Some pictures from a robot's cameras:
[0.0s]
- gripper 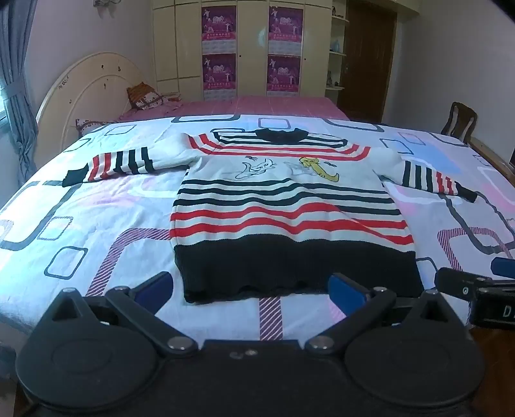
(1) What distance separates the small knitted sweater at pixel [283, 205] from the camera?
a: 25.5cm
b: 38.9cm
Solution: b
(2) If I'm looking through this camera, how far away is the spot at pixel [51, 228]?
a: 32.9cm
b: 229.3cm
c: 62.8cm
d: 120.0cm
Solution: a
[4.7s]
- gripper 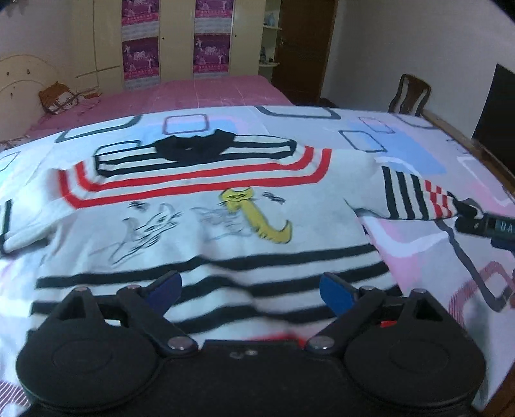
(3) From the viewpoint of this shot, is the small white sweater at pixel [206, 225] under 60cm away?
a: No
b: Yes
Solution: b
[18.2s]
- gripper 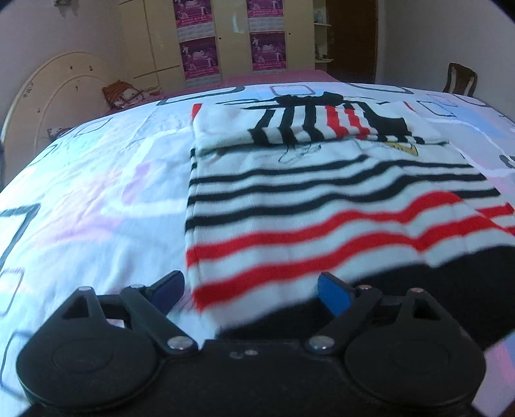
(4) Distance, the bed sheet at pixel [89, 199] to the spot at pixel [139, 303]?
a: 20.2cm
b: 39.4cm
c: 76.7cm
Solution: a
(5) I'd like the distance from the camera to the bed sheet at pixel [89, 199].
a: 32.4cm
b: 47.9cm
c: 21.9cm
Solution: c
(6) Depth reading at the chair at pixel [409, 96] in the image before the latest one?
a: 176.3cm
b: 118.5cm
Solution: a
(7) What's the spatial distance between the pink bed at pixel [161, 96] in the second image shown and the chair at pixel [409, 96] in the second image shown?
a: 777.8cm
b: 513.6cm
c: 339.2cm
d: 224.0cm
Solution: d
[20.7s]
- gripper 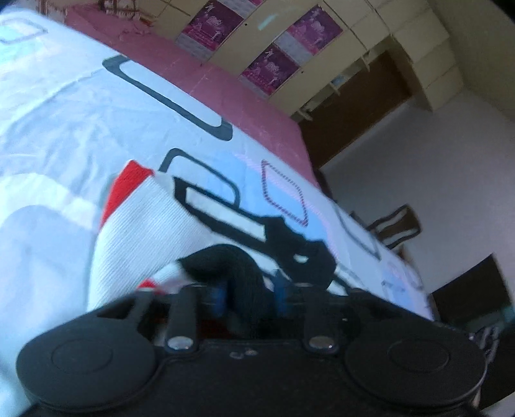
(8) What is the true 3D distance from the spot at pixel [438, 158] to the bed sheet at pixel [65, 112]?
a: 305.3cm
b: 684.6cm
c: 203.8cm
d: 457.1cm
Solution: a
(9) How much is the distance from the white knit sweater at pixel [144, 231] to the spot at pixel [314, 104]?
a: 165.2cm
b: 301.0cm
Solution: b
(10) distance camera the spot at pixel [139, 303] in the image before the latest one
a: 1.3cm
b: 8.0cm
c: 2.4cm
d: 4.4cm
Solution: b
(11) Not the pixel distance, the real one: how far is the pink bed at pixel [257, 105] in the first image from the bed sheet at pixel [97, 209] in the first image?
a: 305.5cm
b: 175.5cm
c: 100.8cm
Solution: b
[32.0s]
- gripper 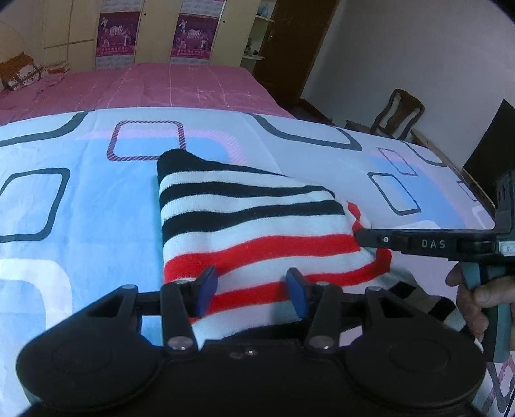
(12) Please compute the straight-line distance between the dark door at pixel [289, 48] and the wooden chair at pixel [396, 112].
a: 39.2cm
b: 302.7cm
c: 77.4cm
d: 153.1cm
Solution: d
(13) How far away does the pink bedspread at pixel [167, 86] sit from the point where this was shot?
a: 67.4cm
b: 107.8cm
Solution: b
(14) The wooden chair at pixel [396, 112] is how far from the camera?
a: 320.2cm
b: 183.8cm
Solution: b
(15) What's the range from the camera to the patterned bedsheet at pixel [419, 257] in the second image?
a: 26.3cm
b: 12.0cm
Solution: a
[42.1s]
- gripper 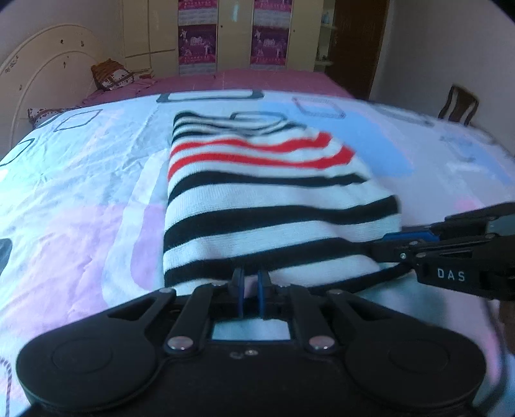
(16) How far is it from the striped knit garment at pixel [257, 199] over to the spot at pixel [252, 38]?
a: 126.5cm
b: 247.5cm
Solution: b
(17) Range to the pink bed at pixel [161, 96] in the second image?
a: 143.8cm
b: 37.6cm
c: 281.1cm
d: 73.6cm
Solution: a
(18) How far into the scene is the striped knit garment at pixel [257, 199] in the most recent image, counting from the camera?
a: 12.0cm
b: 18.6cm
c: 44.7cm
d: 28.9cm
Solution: b
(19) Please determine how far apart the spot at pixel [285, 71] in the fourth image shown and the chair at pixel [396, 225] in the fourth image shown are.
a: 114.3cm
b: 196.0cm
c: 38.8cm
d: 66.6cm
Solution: b
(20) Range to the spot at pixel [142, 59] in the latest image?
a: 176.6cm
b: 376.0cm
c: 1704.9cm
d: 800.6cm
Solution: a
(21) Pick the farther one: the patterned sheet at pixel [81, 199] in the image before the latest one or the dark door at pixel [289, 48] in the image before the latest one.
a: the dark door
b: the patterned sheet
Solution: a
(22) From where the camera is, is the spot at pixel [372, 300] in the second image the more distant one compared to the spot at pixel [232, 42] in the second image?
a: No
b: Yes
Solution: a
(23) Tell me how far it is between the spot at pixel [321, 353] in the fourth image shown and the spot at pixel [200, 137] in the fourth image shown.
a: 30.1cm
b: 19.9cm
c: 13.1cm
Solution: a
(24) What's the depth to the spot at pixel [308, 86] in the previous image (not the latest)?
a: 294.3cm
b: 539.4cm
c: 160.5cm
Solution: a
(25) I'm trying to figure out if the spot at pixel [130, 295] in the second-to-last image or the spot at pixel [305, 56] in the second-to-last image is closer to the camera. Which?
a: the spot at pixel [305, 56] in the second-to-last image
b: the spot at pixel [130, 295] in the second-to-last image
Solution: b
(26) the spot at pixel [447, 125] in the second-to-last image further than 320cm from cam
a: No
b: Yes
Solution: a
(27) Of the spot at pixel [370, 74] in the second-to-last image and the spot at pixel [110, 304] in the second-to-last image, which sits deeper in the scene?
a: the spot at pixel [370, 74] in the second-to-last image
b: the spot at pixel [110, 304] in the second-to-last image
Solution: a
